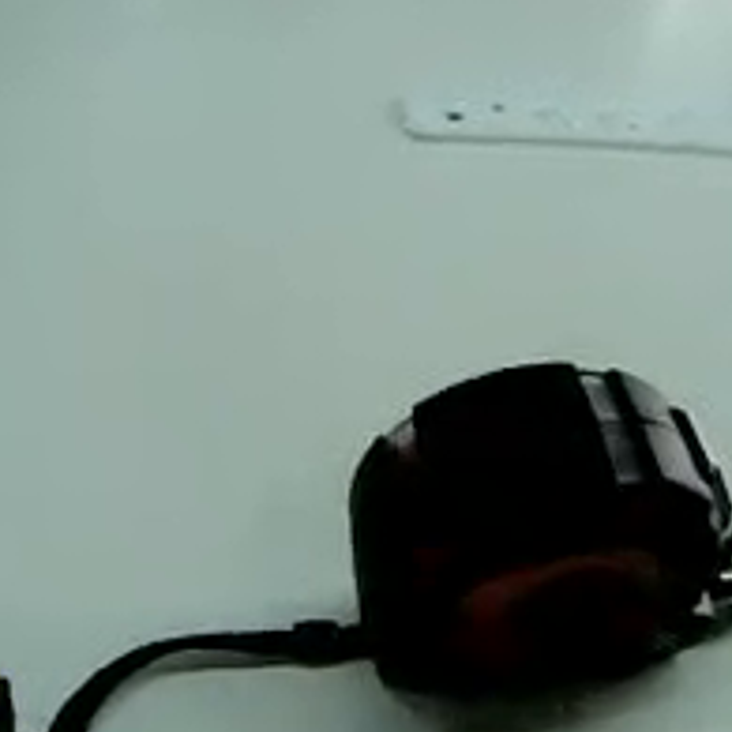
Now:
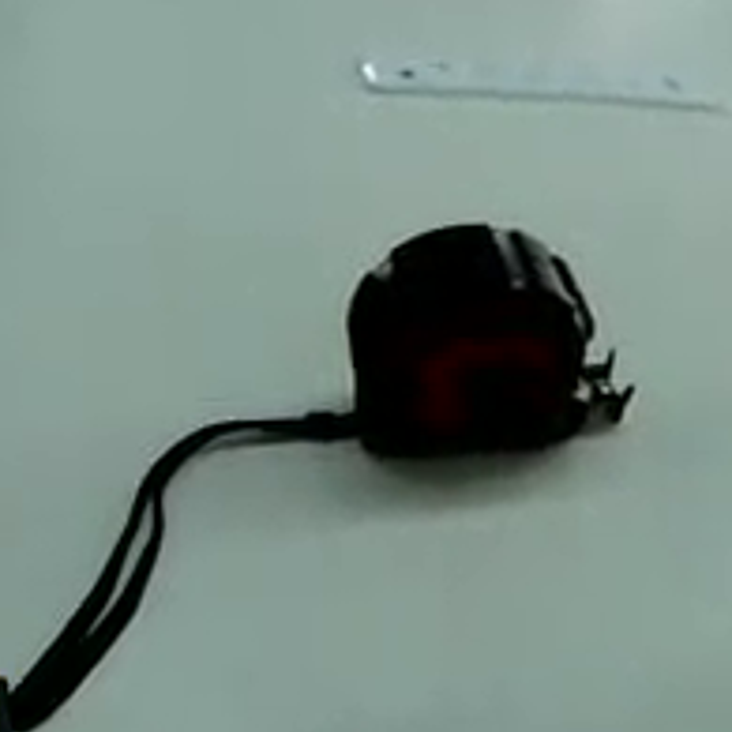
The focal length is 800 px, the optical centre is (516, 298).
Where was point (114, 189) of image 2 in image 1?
[73, 267]
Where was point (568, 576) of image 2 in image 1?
out of view
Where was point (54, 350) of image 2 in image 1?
out of view
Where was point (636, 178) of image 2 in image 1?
out of view
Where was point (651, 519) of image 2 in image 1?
out of view
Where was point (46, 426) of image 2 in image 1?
out of view
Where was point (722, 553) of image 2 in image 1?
out of view
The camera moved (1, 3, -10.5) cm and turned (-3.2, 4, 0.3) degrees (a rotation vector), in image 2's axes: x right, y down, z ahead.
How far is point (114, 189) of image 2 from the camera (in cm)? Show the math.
Same point in image 1: (73, 267)
Lens distortion: too large to triangulate
Estimated depth ≈ 38.8 cm
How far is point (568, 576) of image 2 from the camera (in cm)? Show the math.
Same point in image 1: out of view, so can't triangulate
Estimated depth ≈ 27.5 cm
